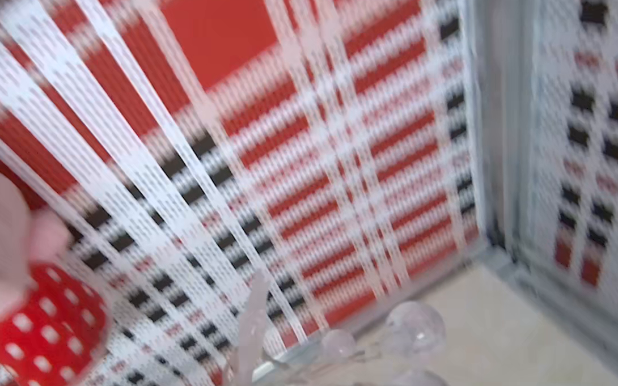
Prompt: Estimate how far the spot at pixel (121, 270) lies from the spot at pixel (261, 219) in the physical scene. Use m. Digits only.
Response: 0.150

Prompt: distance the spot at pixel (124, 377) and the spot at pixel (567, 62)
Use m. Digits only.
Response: 0.527

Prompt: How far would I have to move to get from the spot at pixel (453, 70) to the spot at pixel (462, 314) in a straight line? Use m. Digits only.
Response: 0.229

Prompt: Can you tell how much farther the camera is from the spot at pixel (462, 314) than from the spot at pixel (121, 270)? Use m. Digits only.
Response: 0.089

